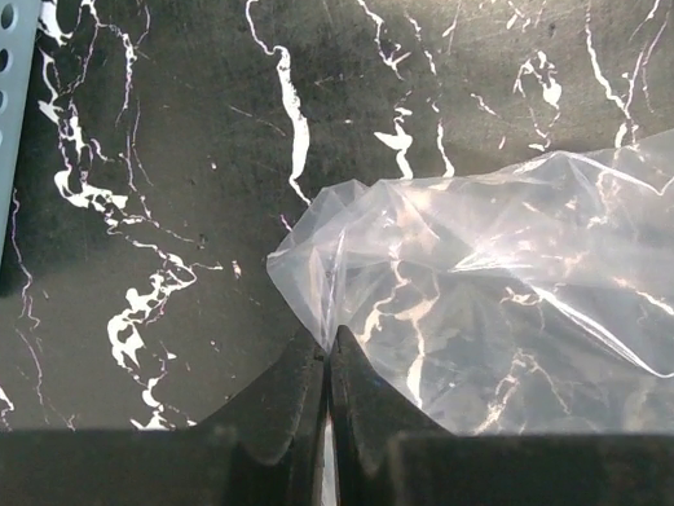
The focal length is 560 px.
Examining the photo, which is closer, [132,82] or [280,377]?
[280,377]

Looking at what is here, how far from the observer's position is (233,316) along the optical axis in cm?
24.5

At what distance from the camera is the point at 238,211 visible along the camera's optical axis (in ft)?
0.746

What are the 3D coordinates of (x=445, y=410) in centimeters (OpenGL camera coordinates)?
(4.9, -7.1, -25.1)

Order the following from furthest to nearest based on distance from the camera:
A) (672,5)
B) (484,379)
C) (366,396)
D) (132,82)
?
(484,379) → (132,82) → (672,5) → (366,396)

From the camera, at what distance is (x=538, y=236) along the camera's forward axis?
8.55 inches

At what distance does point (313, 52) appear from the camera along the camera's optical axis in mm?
202

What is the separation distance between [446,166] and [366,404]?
0.464ft

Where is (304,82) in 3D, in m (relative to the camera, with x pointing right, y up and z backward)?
(-0.012, 0.062, -0.206)

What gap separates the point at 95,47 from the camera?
20.9cm

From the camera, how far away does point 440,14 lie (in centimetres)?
19.3

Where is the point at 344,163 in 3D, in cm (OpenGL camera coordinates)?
(0.3, 3.4, -21.6)

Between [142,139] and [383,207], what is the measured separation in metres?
0.098

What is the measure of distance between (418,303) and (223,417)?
0.157 metres

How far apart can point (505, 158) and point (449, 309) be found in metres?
0.065

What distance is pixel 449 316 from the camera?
0.765 feet

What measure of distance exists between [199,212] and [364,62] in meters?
0.088

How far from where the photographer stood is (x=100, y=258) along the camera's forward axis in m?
0.242

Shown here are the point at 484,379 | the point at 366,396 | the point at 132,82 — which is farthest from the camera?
the point at 484,379

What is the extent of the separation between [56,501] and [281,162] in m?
0.194

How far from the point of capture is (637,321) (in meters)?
0.225

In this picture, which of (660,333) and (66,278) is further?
(66,278)
